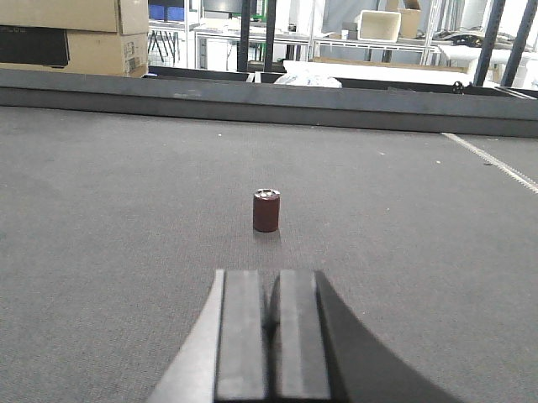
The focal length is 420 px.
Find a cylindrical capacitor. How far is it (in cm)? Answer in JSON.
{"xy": [266, 209], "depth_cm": 45.3}
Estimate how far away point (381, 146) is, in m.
0.80
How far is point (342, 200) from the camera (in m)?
0.56
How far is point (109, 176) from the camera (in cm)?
58.5
